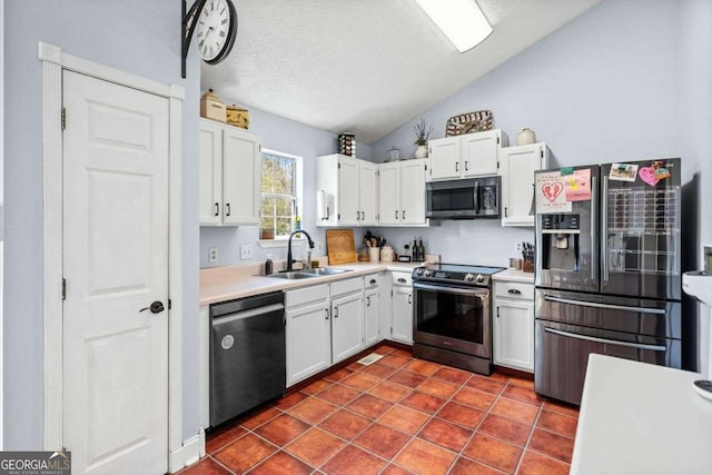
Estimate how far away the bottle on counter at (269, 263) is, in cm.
333.4
